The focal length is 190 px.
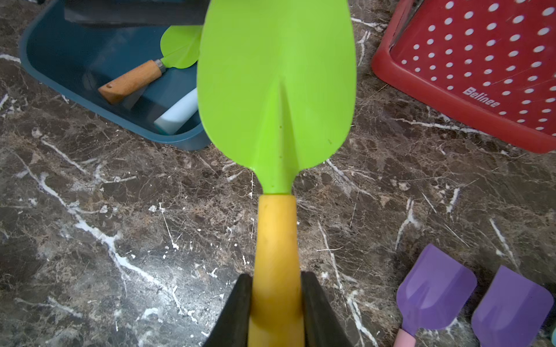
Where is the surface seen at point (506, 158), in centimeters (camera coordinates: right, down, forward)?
(34.6, -2.0, 29.2)

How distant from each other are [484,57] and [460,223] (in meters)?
0.20

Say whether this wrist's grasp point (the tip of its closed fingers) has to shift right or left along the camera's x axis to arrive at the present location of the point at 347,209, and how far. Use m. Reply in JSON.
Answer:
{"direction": "right", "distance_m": 0.097}

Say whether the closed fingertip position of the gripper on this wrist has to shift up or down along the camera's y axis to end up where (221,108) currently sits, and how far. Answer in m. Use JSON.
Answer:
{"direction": "up", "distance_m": 0.077}

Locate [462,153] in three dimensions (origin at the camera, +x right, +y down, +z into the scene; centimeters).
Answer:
(27.8, -2.6, 29.2)

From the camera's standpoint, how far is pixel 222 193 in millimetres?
267

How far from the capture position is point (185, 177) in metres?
0.27

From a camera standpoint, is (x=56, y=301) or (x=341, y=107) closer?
(x=341, y=107)

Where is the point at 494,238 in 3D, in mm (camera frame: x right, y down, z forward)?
(299, 84, 266)

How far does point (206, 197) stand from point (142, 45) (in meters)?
0.26

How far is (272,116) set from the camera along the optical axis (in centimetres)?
9.0

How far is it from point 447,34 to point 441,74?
5.0 centimetres

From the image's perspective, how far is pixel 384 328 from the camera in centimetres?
23.8

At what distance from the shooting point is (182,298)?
0.24m

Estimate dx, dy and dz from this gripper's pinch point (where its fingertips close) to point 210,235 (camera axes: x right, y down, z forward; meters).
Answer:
(-0.087, 0.026, 0.159)

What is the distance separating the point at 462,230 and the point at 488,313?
8.9 cm

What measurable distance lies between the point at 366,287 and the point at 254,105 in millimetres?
260

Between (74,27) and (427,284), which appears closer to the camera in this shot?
(427,284)

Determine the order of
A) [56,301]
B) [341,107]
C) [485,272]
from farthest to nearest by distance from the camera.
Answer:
[485,272] → [56,301] → [341,107]

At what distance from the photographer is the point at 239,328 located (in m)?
0.06

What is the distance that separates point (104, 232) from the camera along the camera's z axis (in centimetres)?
25.1

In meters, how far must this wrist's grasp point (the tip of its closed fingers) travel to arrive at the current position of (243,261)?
0.17

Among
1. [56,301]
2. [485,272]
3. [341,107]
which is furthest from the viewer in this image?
[485,272]

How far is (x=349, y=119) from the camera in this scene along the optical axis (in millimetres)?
96

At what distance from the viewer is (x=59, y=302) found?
0.763 ft

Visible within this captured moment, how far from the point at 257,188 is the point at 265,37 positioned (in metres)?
0.20
